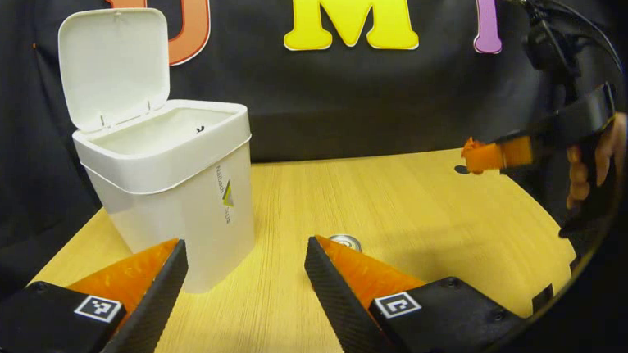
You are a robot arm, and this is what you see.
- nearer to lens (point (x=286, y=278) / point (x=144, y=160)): Point (x=144, y=160).
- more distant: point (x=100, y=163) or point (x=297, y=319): Point (x=297, y=319).
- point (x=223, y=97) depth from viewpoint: 56 cm.
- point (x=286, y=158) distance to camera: 73 cm.
